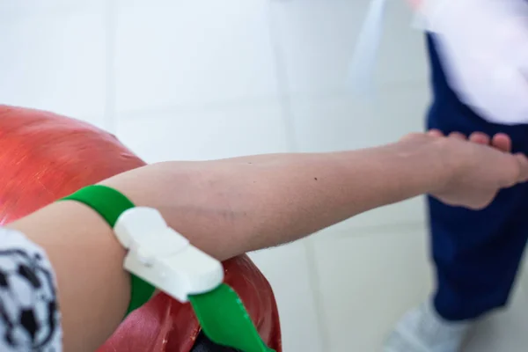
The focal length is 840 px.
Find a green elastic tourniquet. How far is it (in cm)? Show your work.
Position in the image: (111, 216)
Edges: (94, 185), (145, 302)
Size in the image = √((145 − 94)² + (302 − 185)²) = 128 px
Actual size ≈ 7.3 cm
Depth = focal length × actual size / size in the image = 840 × 7.3 / 128 = 47.9 cm
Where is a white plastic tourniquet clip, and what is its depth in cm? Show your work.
Position in the image: (165, 255)
Edges: (118, 219), (210, 290)
Size in the image = √((210 − 118)² + (290 − 219)²) = 116 px
Actual size ≈ 6.2 cm
Depth = focal length × actual size / size in the image = 840 × 6.2 / 116 = 44.9 cm
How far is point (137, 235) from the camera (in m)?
0.46
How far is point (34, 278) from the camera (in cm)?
41.2
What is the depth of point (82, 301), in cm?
44.7
